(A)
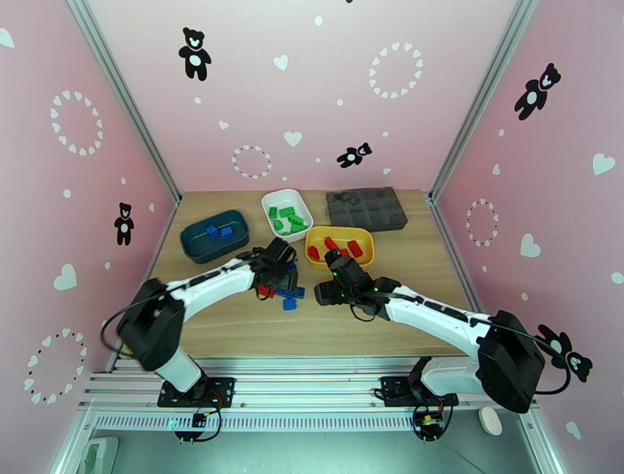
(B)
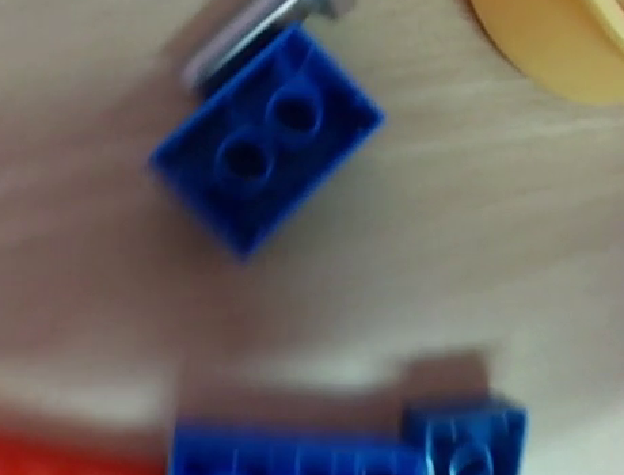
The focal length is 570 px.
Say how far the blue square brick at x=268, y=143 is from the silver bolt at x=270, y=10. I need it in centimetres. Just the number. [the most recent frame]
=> 3.5
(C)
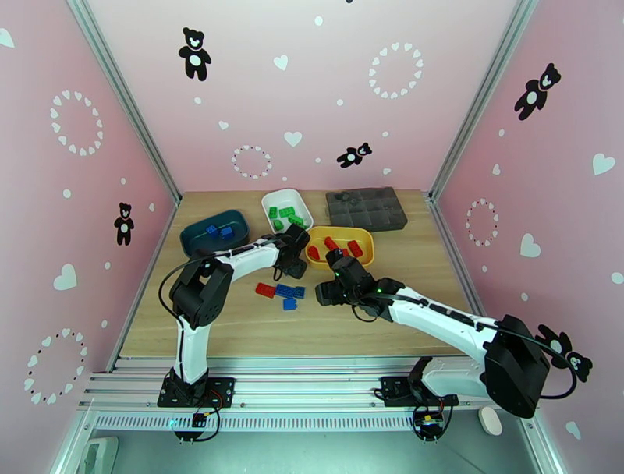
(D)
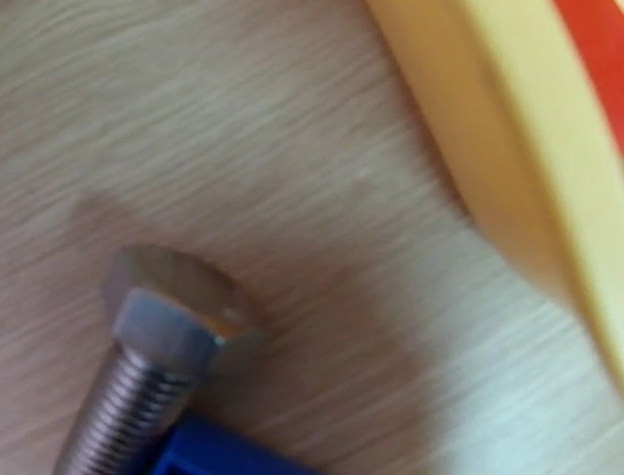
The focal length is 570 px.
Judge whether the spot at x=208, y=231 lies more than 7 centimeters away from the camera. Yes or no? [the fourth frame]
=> yes
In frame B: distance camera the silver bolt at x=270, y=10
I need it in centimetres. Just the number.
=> 13.3
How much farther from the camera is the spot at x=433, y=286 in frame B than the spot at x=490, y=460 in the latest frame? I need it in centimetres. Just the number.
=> 5.6
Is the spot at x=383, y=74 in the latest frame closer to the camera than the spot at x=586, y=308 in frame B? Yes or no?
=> yes
